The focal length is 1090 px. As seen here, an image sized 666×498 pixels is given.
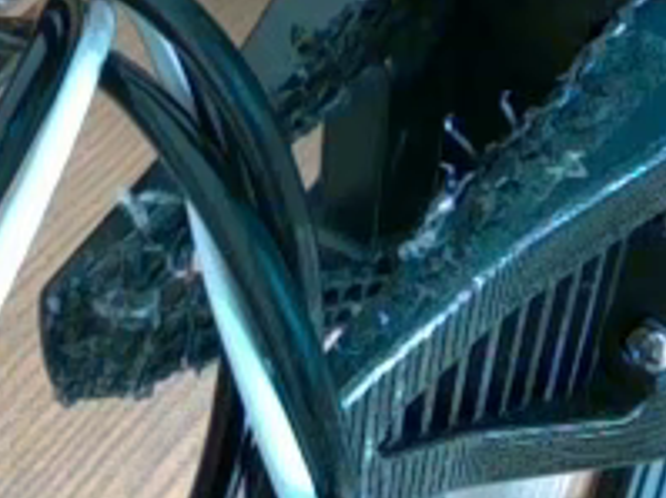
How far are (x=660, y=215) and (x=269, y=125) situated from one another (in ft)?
0.193

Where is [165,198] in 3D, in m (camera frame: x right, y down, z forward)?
(-0.019, -0.006, 0.124)

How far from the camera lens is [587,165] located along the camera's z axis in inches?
4.65

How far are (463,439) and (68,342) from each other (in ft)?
0.154

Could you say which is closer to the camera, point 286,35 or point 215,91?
point 215,91

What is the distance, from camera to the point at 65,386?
12.3cm

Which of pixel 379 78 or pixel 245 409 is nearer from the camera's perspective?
pixel 245 409

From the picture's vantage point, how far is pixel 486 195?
0.386 feet

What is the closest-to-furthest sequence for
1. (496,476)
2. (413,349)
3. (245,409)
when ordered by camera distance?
(245,409) → (413,349) → (496,476)

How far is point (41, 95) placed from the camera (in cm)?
10.3

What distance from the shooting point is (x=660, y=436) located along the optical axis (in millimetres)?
154

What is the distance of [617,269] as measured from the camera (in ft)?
0.458

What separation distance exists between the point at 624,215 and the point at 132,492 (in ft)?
0.835

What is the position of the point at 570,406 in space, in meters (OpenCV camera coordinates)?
(0.031, 0.021, 0.144)

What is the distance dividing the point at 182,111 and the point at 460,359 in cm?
4.7

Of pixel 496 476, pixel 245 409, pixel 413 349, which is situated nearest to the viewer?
pixel 245 409

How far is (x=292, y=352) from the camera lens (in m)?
0.091

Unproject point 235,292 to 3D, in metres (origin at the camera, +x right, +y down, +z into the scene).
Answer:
(-0.008, 0.004, 0.092)

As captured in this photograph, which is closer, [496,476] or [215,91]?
[215,91]

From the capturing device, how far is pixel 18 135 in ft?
0.339

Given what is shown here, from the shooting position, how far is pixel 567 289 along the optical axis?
13.4cm

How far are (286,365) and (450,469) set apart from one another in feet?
0.151

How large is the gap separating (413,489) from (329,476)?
4.0 cm
